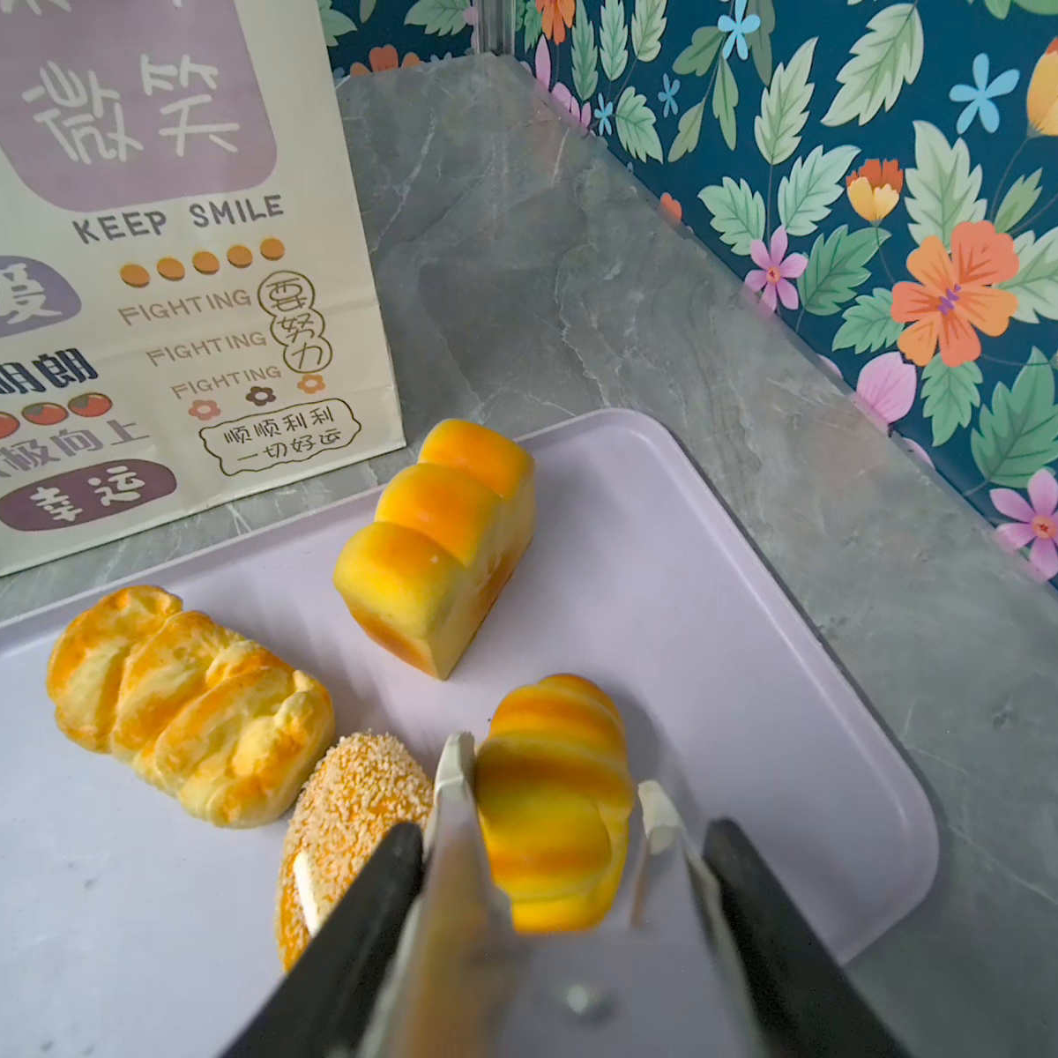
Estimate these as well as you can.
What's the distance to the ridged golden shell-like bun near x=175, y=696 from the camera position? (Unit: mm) approximately 228 mm
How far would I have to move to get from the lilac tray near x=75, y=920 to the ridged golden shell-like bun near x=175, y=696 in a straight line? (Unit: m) approximately 0.086 m
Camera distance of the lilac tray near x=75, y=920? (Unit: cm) approximately 22.5 cm
